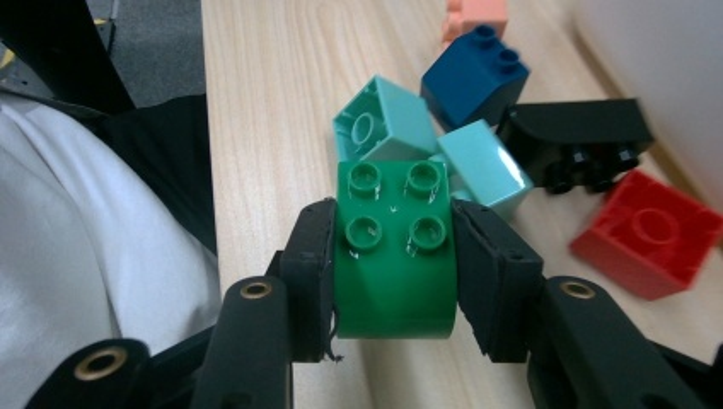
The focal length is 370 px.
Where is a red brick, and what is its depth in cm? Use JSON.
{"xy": [648, 237], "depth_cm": 12.6}
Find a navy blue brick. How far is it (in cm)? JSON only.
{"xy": [471, 79], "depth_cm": 15.3}
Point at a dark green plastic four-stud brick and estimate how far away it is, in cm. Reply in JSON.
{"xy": [393, 247], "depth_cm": 9.5}
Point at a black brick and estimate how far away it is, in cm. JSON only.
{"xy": [585, 137], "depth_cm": 12.8}
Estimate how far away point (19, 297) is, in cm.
14.8
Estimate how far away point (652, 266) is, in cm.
11.5
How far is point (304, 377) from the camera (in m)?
0.13
